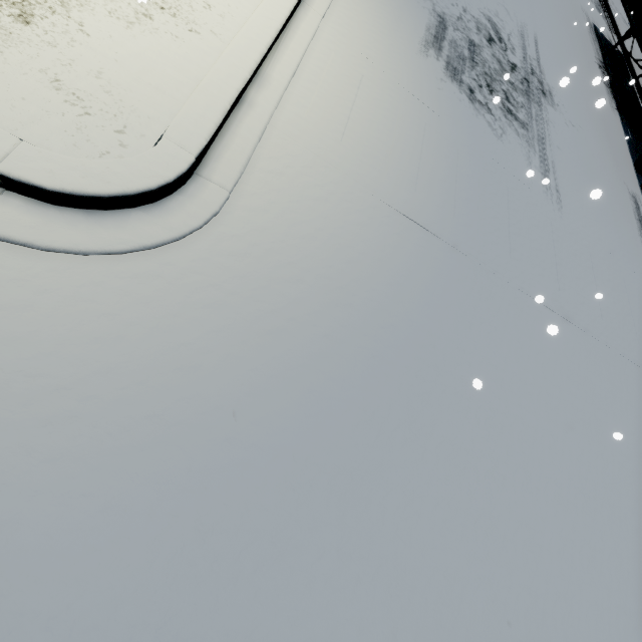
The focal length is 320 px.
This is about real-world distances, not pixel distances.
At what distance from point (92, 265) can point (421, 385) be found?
358cm

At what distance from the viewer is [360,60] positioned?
5.60 meters

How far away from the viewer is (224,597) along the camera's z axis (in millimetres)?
2381

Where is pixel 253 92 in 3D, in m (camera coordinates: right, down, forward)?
(-0.85, -2.87, 4.04)

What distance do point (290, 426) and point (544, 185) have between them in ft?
27.1

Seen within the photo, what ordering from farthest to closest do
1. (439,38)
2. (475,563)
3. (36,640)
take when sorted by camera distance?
(439,38)
(475,563)
(36,640)

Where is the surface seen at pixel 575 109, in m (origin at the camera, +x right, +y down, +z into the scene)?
(8.46, -7.03, 10.68)

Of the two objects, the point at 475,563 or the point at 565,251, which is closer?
the point at 475,563

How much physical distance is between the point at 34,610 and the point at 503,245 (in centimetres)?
705

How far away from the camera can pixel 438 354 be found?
4180mm

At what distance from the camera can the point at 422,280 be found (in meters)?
4.49

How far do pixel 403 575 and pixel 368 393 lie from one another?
5.61 ft

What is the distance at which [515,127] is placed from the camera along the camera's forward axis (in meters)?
7.81

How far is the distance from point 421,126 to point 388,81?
1.01 meters

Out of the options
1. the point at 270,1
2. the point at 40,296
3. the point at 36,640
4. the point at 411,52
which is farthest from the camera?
the point at 411,52

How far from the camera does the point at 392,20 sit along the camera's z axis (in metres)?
6.66

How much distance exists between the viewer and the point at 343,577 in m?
2.79

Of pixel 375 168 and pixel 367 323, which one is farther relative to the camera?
pixel 375 168

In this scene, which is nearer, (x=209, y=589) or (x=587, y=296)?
(x=209, y=589)

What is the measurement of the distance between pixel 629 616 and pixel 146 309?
7050mm

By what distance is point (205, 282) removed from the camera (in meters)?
3.07

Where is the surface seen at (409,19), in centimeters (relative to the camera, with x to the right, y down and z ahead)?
(195, -661, 704)

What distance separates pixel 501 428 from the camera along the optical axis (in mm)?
4273
